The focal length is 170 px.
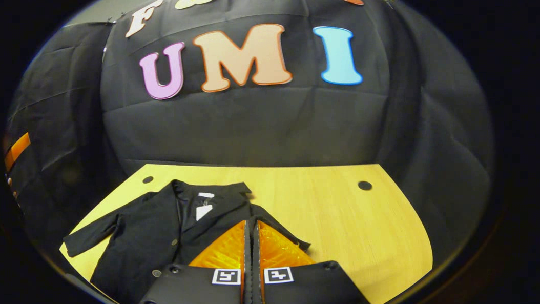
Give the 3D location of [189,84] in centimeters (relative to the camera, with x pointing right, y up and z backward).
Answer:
(-32.2, 33.1, -60.4)

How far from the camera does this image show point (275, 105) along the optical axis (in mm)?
623

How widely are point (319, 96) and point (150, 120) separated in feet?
2.61

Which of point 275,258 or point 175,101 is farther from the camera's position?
point 175,101

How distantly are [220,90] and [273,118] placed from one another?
0.801ft

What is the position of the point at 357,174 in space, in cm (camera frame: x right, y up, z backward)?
(34.8, -9.0, -59.4)

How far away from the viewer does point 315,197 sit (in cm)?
47.6

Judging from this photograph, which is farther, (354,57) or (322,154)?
(322,154)

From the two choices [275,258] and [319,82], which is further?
[319,82]

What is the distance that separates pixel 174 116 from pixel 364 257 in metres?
0.90

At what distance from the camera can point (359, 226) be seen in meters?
0.34

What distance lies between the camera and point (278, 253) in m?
0.09

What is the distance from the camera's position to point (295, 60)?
1.745ft

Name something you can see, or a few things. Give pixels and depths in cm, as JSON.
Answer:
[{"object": "bench", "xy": [362, 227], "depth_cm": 34.0}, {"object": "cloth wall", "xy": [249, 119], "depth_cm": 65.9}]

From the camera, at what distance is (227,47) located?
523 millimetres

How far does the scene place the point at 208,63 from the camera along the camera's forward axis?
1.827 feet

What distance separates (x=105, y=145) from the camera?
28.78 inches

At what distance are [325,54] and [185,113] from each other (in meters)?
0.64
